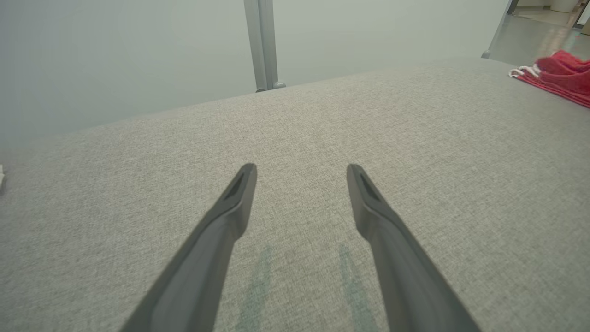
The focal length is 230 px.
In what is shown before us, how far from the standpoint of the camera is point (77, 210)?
0.16 meters

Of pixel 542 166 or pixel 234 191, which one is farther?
pixel 542 166

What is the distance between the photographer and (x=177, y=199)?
17.0 cm

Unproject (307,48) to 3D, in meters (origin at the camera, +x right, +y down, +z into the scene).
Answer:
(0.038, -0.326, 0.661)

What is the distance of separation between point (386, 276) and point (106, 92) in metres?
0.68

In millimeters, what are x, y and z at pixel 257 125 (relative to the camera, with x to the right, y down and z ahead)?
(-41, -37, 249)

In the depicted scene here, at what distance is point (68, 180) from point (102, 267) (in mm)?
113

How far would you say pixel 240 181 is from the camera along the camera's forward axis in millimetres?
94

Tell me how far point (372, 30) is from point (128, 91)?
0.71m

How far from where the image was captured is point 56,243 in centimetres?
14.4

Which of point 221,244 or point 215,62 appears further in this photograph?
point 215,62

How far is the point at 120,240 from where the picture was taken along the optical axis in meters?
0.14

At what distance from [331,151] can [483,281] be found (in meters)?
0.14

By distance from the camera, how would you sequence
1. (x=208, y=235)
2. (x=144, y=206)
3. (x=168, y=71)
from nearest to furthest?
1. (x=208, y=235)
2. (x=144, y=206)
3. (x=168, y=71)

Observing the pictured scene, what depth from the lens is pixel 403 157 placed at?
20.1 cm

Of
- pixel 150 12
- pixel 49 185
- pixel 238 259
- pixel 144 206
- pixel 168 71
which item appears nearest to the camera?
pixel 238 259

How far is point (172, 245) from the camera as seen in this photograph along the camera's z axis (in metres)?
0.14

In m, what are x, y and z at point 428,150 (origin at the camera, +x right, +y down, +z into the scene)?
(0.125, -0.008, 0.208)

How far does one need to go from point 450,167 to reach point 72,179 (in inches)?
13.02

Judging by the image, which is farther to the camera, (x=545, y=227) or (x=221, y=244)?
(x=545, y=227)

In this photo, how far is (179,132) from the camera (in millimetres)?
247

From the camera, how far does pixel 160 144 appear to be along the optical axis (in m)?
0.23

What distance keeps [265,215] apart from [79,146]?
0.777ft
